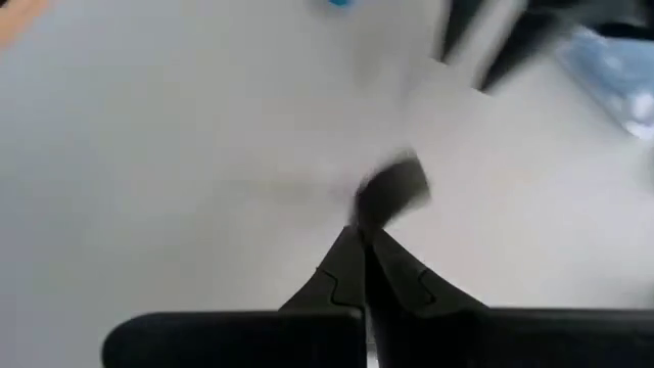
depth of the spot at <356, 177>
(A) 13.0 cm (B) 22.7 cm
(B) 22.7 cm

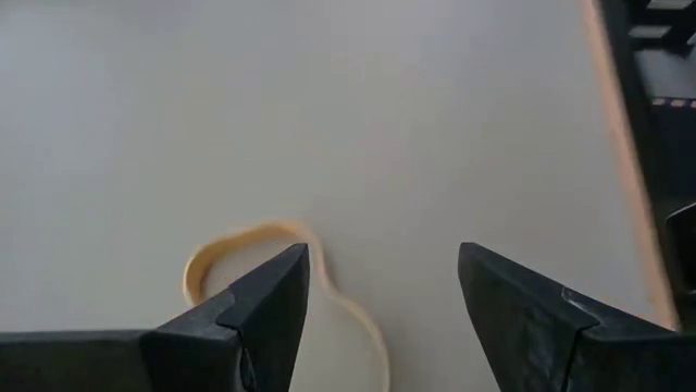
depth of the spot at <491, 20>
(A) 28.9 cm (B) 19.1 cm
(A) 28.9 cm

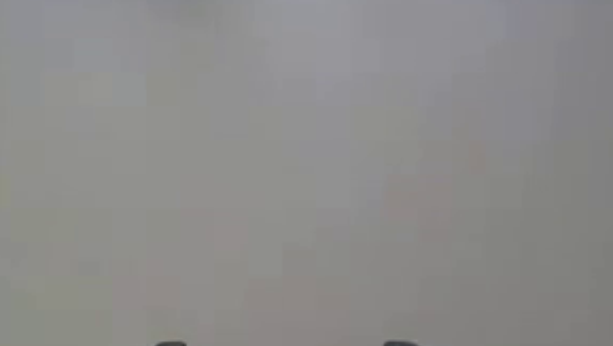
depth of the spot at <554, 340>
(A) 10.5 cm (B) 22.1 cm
(B) 22.1 cm

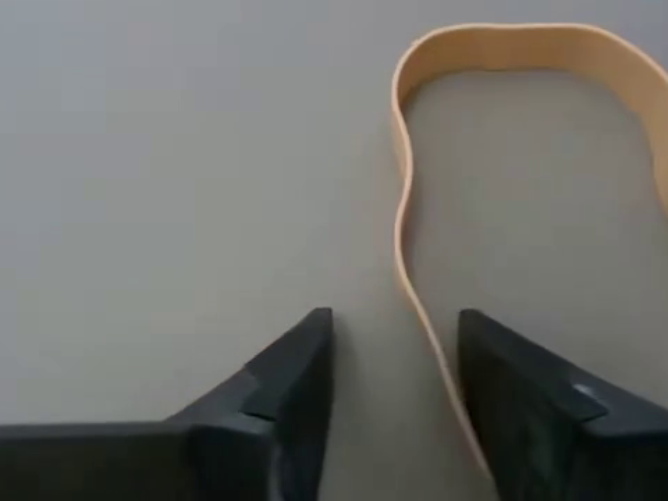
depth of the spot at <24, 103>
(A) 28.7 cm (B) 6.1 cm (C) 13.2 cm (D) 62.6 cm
(C) 13.2 cm

